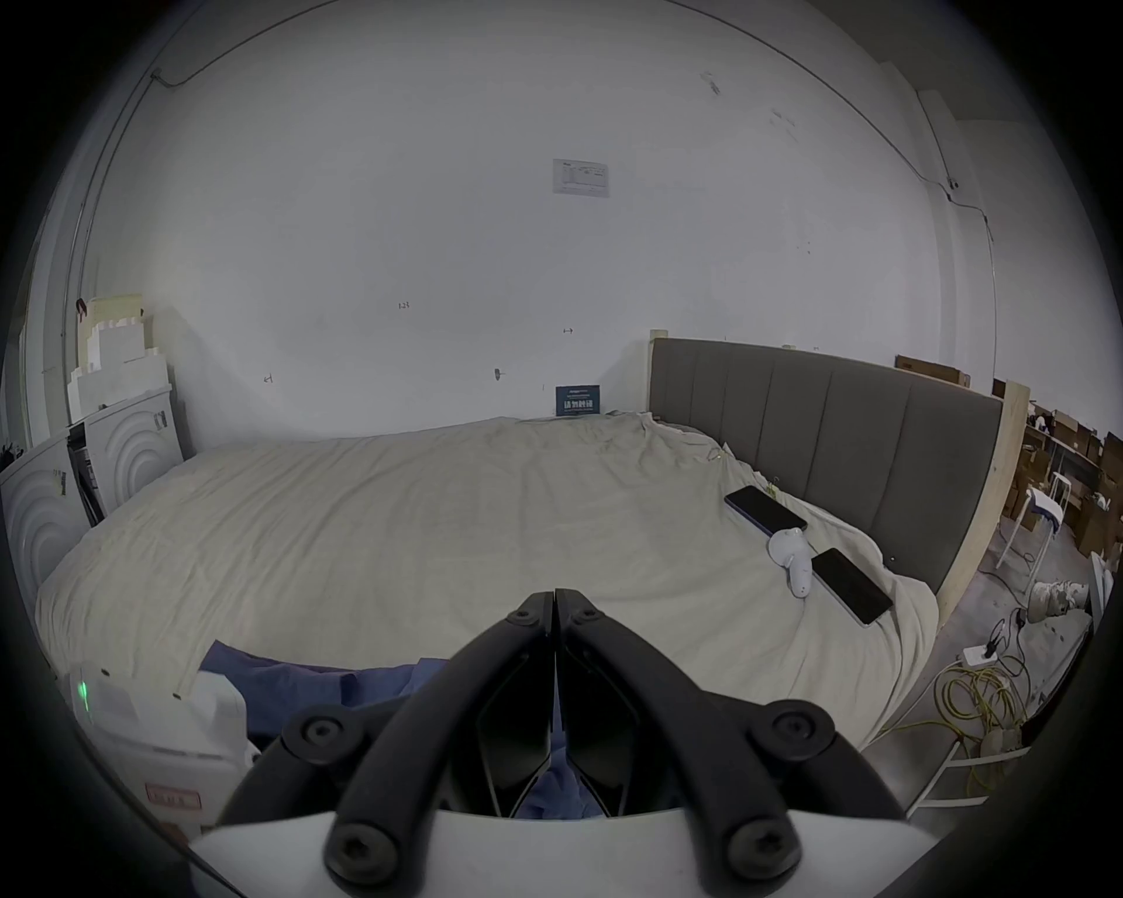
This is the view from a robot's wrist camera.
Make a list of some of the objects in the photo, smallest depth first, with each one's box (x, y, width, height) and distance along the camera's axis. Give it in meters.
white controller: [767, 528, 45, 70], 0.410 m
black smartphone: [725, 486, 82, 50], 0.562 m
dark blue sign: [556, 385, 44, 31], 1.293 m

